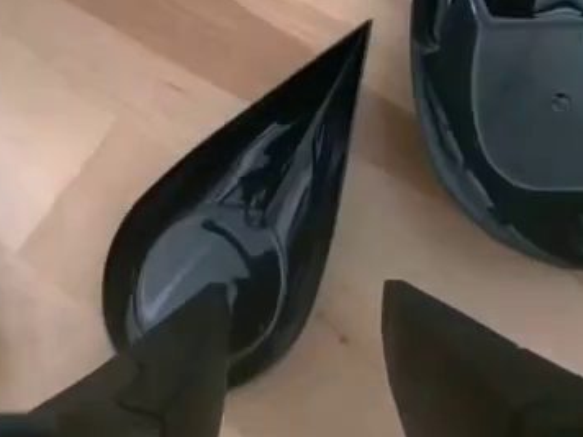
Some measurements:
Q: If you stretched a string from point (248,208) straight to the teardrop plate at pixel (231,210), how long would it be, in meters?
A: Roughly 0.004m in a straight line.
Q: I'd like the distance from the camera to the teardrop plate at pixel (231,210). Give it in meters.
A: 0.125m from the camera.
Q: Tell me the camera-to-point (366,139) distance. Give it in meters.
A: Its depth is about 0.143m.
